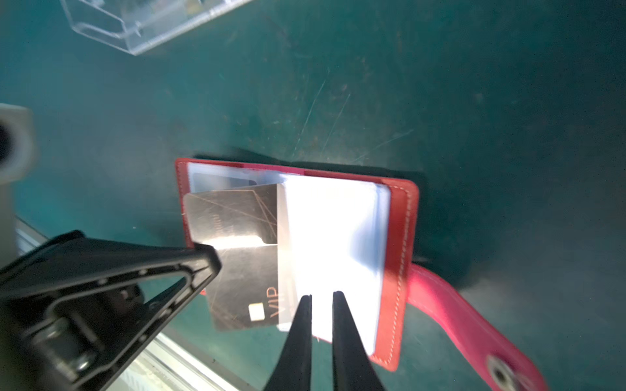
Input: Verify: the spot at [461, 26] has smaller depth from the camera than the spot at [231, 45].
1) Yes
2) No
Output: 1
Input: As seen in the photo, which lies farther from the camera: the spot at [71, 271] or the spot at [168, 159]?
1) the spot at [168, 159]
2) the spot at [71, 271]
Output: 1
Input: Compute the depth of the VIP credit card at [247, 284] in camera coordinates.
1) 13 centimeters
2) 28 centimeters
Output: 1
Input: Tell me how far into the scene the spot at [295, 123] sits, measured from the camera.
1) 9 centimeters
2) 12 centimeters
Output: 2
